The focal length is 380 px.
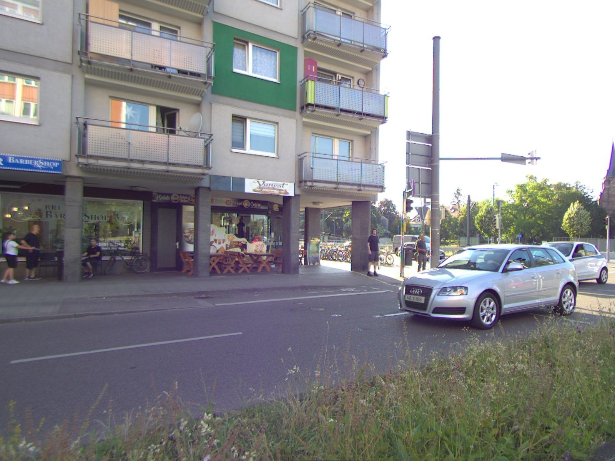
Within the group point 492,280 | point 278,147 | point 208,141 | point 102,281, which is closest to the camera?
point 492,280

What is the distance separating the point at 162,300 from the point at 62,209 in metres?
5.00

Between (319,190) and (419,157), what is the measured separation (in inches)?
268

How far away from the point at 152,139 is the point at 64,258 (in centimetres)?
428

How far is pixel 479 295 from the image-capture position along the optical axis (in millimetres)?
6290

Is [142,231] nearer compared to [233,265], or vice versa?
[142,231]

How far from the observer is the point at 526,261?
6.71 meters

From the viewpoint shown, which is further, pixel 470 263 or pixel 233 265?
pixel 233 265

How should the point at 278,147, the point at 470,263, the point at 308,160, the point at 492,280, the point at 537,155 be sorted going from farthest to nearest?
the point at 537,155 > the point at 308,160 > the point at 278,147 > the point at 470,263 > the point at 492,280

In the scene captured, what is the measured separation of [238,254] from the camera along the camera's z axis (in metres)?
15.4

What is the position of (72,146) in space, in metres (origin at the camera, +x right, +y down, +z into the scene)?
(-6.84, -2.36, 11.49)

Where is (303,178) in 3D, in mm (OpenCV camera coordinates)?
(-167, -2116, 15979)

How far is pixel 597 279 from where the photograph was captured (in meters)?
13.7

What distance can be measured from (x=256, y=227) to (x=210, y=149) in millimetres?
8503

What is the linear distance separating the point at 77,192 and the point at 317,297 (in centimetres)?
806

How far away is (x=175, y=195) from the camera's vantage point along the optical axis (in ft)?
52.2

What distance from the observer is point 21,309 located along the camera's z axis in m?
7.86

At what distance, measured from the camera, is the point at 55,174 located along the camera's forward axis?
1236cm

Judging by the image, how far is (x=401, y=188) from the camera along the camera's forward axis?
1576 cm

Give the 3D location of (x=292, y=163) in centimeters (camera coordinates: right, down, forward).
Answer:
(-58, -255, 1513)

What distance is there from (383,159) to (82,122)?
10.8 metres

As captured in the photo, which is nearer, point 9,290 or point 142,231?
point 9,290

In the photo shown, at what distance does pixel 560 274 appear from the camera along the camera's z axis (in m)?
7.44
